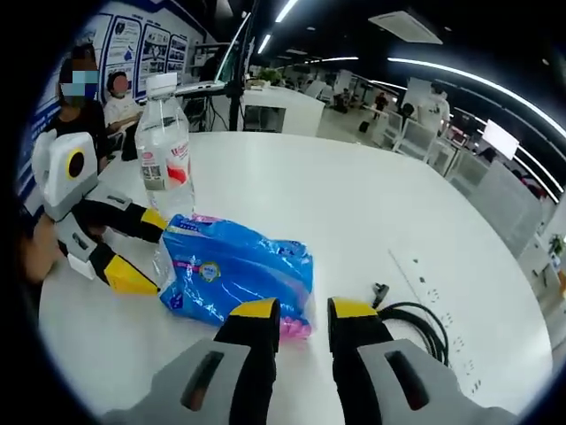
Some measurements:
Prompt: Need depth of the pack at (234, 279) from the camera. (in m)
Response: 0.133

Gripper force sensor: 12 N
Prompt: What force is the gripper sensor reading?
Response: 12 N

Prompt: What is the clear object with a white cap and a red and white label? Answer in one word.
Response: Bottle

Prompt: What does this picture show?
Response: Robot grippers are around a blue plastic pack on a white table, with a clear bottle and a coiled black cable nearby in a large office-like room.

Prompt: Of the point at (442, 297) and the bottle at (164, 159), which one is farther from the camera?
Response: point at (442, 297)

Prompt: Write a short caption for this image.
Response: Yellow-tipped grippers at work on a white table in a busy indoor space.

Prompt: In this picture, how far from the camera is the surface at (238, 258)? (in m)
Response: 0.134

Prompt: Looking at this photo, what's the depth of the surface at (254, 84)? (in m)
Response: 2.080

